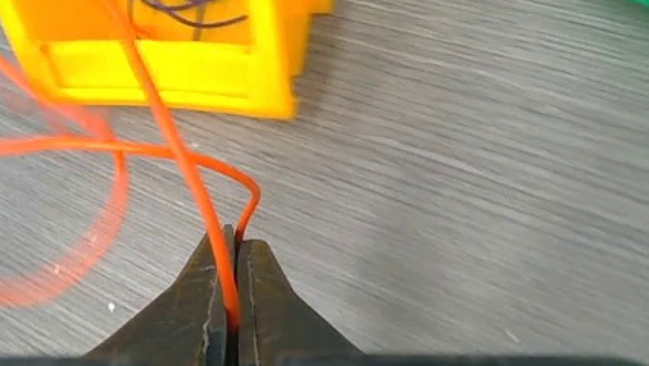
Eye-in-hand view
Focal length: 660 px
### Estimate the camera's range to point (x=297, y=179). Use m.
0.266 meters or so.

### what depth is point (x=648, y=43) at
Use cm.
Maybe 24.2 centimeters.

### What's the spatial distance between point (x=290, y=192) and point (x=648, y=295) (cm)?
approx 12.8 centimeters

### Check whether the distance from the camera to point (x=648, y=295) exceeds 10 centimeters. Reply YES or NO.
YES

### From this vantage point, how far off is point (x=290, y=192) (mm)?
Somewhere near 266 millimeters.

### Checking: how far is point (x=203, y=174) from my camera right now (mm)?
That's 278 millimeters.

